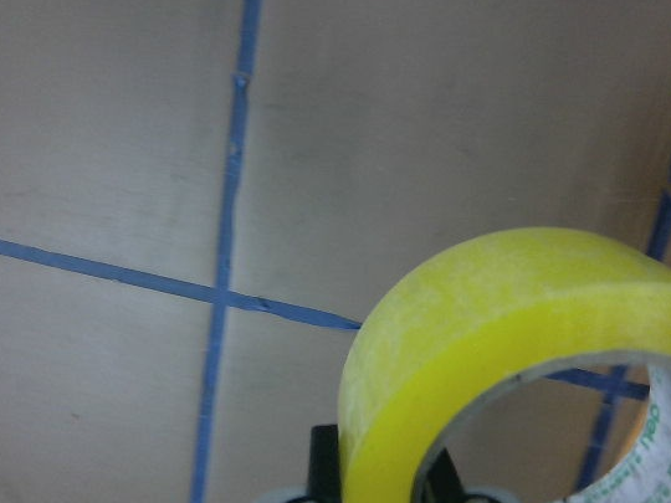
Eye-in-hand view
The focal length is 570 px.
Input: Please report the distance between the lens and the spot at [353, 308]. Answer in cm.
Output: ~34.3 centimetres
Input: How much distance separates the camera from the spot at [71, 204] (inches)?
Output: ~14.2 inches
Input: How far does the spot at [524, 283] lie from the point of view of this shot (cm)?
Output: ~12.0 centimetres
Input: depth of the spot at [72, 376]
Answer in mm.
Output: ~389 millimetres
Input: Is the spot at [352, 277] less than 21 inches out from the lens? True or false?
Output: true
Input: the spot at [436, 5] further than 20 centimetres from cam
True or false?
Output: true
